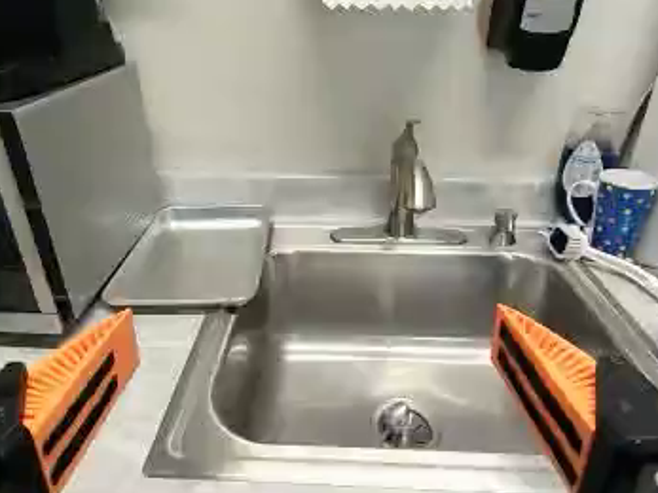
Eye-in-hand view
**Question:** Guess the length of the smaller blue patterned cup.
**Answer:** approximately 140 millimetres

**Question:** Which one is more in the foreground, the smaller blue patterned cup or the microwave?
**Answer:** the microwave

